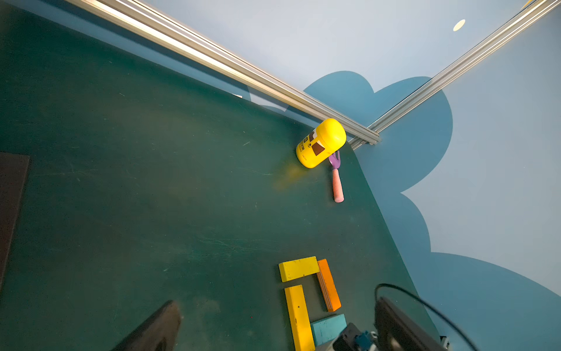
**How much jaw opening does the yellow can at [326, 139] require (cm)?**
Approximately 6.6 centimetres.

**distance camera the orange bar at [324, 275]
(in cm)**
Approximately 37.3 centimetres.

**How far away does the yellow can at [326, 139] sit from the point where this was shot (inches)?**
Approximately 17.2 inches.

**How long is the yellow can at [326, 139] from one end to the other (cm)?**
Approximately 12.1 centimetres.

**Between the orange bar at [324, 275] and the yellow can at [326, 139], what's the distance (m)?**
Approximately 0.264 metres.

